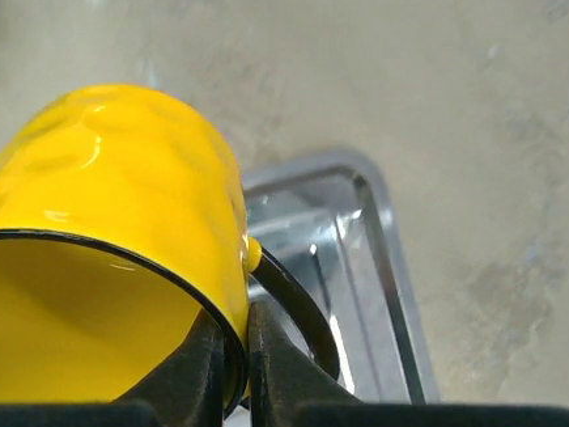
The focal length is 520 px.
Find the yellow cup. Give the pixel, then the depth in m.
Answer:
(96, 241), 0.105 m

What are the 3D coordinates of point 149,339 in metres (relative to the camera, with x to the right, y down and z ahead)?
(-0.046, 0.043, 0.170)

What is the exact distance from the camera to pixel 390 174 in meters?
0.424

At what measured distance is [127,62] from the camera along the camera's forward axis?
0.372m

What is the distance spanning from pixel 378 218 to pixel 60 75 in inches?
10.16

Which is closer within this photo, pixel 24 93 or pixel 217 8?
pixel 24 93

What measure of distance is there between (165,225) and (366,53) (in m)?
0.344

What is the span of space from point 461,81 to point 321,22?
12.8 centimetres

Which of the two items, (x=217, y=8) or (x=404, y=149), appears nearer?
(x=217, y=8)

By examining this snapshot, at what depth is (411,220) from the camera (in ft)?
1.400

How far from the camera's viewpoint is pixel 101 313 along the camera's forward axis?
0.559ft

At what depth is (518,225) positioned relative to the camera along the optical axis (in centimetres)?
45.4

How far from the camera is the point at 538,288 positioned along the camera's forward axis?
1.497 feet

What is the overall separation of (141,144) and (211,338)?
0.060m

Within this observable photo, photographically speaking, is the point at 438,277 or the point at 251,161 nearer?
the point at 251,161

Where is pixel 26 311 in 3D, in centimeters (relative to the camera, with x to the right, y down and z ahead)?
(-8.2, 3.1, 15.5)

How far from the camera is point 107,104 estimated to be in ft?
0.495

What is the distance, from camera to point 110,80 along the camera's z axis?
36.8 cm
